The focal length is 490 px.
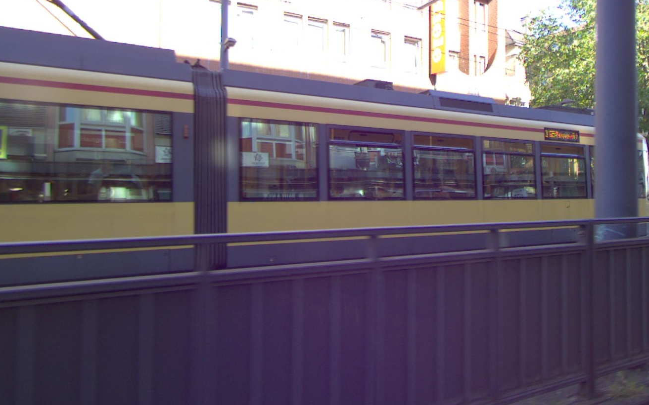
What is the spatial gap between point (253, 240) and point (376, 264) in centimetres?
287

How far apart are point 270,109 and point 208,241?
2.21 m

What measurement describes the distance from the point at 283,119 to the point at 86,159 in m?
2.92

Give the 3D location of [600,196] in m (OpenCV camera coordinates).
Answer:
(1.85, -0.04, 3.15)

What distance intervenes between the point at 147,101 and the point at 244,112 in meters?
1.41

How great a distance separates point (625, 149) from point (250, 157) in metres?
7.83

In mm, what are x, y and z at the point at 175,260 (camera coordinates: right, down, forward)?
(-2114, 785, 7183)

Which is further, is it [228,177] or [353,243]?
[353,243]

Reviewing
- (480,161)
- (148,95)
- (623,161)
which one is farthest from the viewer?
(480,161)

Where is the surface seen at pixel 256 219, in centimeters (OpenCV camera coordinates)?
(-104, 24, 771)

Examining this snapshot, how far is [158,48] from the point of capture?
7.43 m

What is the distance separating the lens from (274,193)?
26.1 feet

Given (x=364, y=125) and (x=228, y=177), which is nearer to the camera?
(x=228, y=177)

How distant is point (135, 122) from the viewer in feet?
29.5

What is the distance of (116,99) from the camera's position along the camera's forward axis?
682 centimetres

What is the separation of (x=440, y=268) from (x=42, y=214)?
617cm

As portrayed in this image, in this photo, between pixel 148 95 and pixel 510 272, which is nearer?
pixel 148 95

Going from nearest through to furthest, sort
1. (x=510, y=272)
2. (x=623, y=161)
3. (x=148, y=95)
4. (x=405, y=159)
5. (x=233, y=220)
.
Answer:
1. (x=623, y=161)
2. (x=148, y=95)
3. (x=233, y=220)
4. (x=510, y=272)
5. (x=405, y=159)

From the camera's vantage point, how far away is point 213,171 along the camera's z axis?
24.6 ft

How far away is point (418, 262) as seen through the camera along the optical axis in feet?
31.7

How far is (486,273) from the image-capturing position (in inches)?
328

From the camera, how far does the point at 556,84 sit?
97.1 feet

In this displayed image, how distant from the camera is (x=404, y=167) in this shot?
8.98 m
